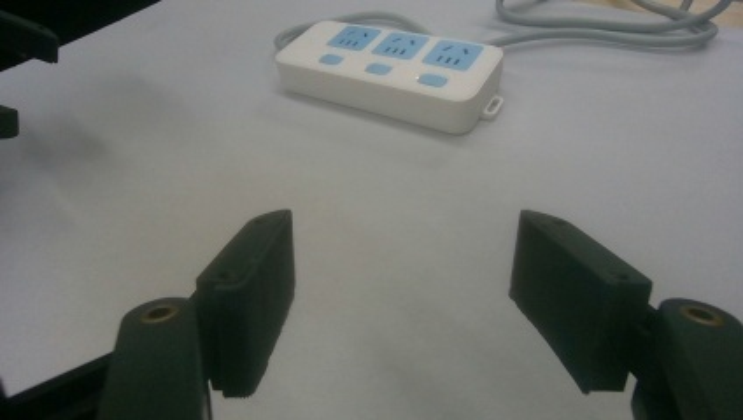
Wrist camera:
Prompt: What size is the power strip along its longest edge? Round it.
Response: Somewhere around 17 cm.

